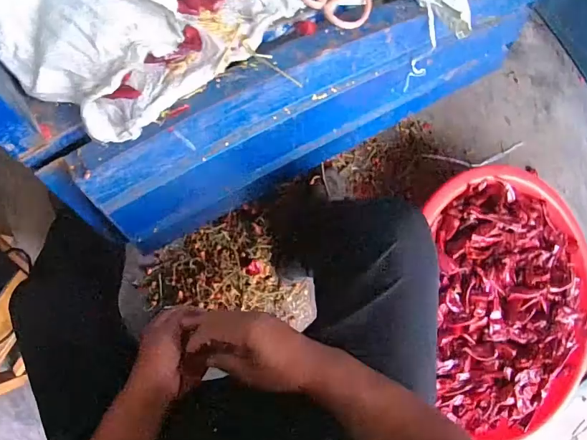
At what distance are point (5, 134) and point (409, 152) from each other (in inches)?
38.95

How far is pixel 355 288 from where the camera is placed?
556 millimetres

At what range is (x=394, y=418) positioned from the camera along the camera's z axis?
0.411 metres

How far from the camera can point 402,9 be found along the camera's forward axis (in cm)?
53.4

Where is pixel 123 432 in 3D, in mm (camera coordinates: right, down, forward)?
(-179, 237, 418)

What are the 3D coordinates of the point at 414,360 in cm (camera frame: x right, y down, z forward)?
(16.3, 17.3, 53.5)

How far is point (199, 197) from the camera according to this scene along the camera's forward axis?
0.638 m

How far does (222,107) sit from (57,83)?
179 mm

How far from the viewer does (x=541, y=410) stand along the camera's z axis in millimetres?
924

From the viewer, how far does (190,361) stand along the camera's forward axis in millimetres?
493

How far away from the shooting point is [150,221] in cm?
61.3

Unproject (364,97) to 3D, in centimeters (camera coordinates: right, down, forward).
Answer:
(11.7, -18.8, 66.2)

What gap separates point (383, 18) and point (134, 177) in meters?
0.374

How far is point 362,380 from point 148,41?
411 mm

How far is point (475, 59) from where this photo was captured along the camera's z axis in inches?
31.16

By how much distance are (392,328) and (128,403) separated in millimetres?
332

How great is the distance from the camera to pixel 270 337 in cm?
44.5
